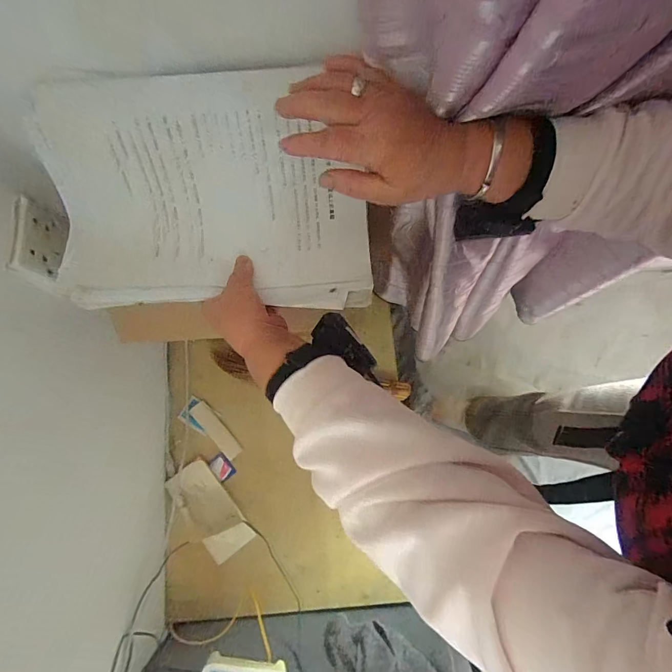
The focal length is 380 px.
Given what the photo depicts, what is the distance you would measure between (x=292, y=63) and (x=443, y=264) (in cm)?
24.3

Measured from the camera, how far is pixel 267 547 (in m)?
0.61

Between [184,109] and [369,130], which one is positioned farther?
[184,109]

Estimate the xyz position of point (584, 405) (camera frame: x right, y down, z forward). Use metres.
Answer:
(0.370, 0.104, 0.561)

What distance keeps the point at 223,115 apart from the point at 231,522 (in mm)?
555

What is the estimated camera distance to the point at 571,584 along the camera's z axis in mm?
152

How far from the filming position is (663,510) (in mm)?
191

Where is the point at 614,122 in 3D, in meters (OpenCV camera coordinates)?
(0.197, -0.152, 0.267)

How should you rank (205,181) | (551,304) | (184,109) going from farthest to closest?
1. (551,304)
2. (205,181)
3. (184,109)

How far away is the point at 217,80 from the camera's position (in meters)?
0.32

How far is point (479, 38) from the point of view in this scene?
20.1cm

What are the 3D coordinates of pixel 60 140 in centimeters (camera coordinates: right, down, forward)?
(-25.6, -18.1, 34.9)

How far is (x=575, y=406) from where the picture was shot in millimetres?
574

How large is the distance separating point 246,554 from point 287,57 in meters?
0.66

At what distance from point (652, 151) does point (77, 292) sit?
48.0cm

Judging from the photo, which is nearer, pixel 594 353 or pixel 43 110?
pixel 43 110

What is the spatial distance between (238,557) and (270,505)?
88 mm

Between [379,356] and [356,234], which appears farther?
[379,356]

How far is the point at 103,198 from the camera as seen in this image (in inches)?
14.73

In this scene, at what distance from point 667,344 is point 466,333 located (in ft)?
1.88

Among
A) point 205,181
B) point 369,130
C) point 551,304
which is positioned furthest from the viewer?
point 551,304

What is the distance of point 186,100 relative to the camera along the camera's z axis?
0.33 m

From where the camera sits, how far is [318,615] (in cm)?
58.7
